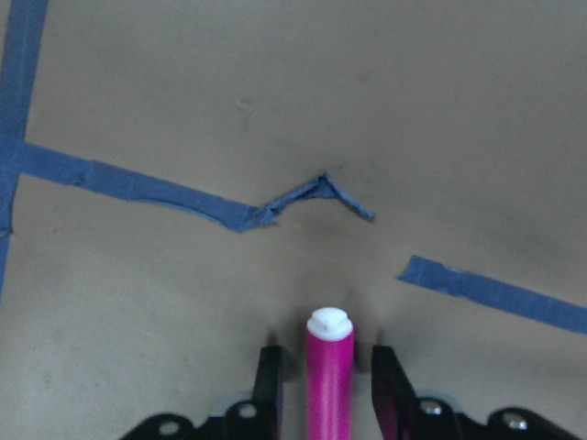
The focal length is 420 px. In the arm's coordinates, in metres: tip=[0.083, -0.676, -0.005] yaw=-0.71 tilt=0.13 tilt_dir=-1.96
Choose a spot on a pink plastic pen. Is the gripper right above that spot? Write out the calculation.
Pink plastic pen: at (328, 334)
Spot straight below the gripper: (327, 376)
Offset right in the picture ≈ -0.002 m
Offset up in the picture ≈ 0.026 m
Picture right, in the arm's axes = (cos(yaw), sin(yaw)) = (cos(-0.71), sin(-0.71)) = (0.758, -0.652)
Picture up, in the arm's axes = (-sin(yaw), cos(yaw)) = (0.652, 0.758)
Move = offset right * picture right + offset up * picture up = -0.002 * (0.758, -0.652) + 0.026 * (0.652, 0.758) = (0.015, 0.021) m
New position = tip + move = (0.083, -0.676) + (0.015, 0.021) = (0.098, -0.655) m
Distance to move = sqrt(0.015^2 + 0.021^2) = 0.026 m
Lined up (within 0.02 m)? 0.026 >= 0.02, so no
